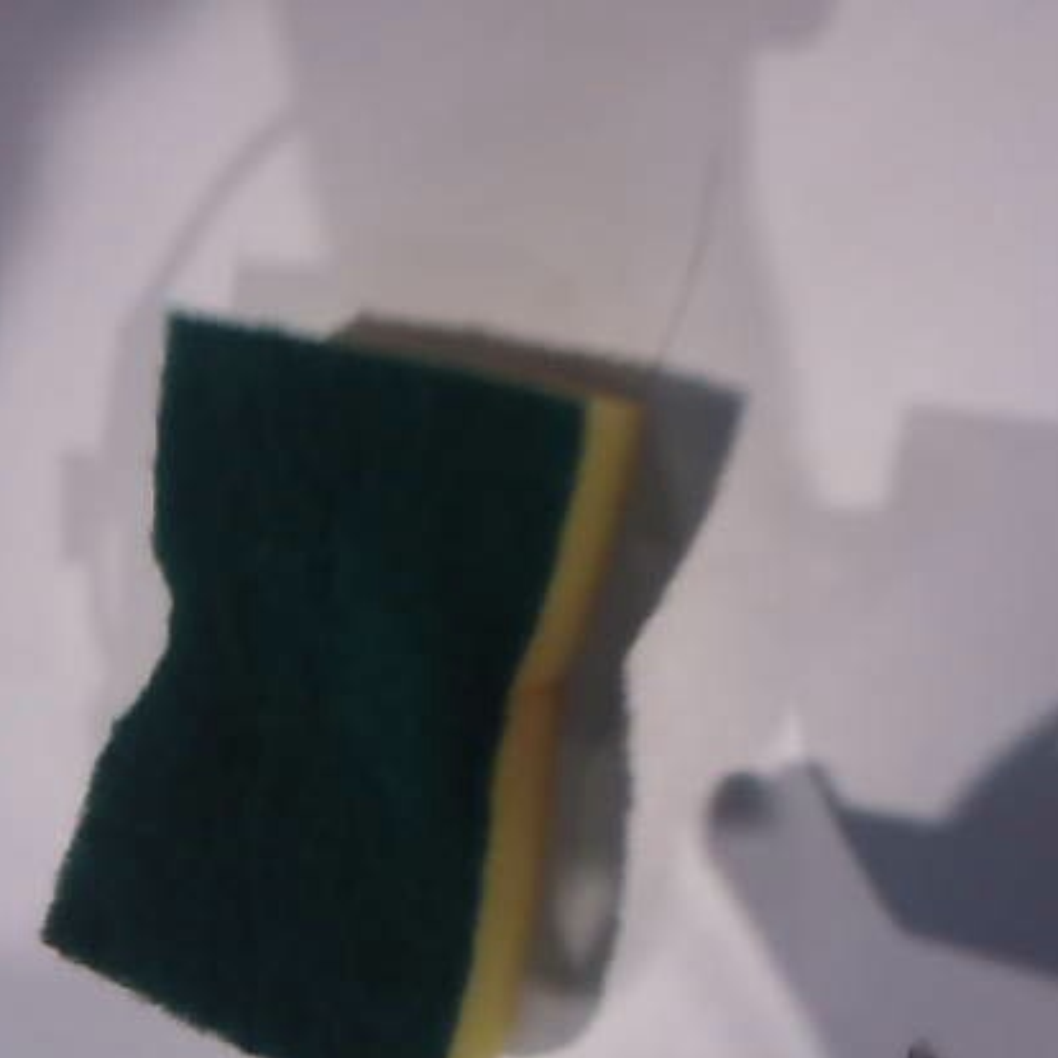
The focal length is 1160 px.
- the sponge max extent: 4 in.
- the sponge range from camera: 7 in.
